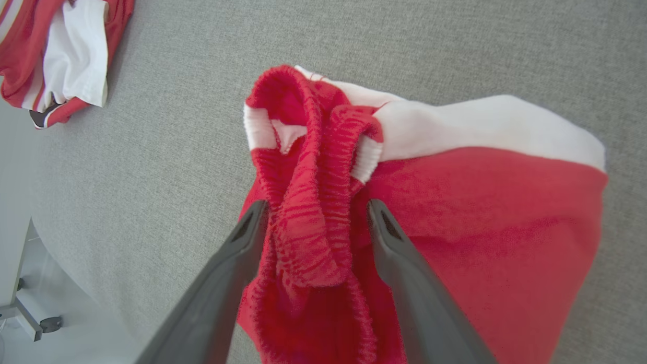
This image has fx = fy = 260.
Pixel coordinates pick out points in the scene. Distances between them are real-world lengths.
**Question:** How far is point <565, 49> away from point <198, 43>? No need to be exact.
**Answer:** around 23 cm

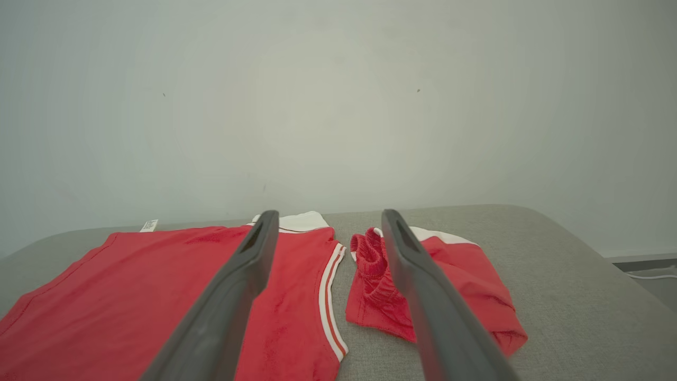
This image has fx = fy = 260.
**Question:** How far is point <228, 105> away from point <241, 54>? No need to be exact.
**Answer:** around 11 cm

